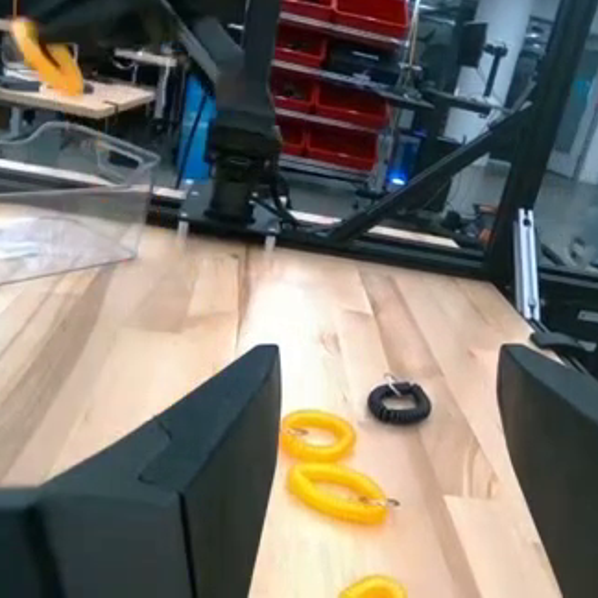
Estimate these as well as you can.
### sideways + vertical offset from gripper axis to the black spring keychain
(in centimetres) Leave out the unit. Use signs: + is right and up.
3.6, -19.7

### How far must I push the gripper forward so the fingertips line up with the black spring keychain? (in centimetres) Leave out the unit.
32.3

